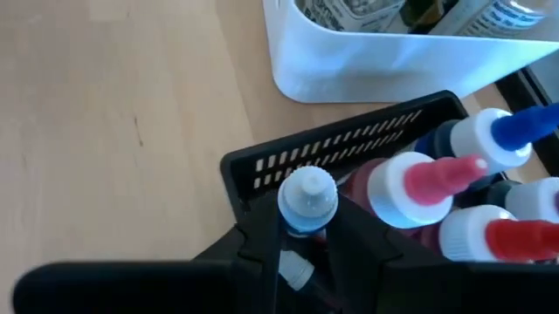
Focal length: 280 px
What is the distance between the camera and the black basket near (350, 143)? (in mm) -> It's about 178 mm away.
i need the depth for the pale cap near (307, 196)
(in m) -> 0.075 m, roughly.
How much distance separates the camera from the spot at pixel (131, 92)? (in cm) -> 19.6 cm, roughly.
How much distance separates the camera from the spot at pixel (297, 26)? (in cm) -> Maybe 15.0 cm.
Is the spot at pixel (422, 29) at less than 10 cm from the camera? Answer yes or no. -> No
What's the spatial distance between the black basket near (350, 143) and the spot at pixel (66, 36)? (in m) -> Close to 0.212 m.
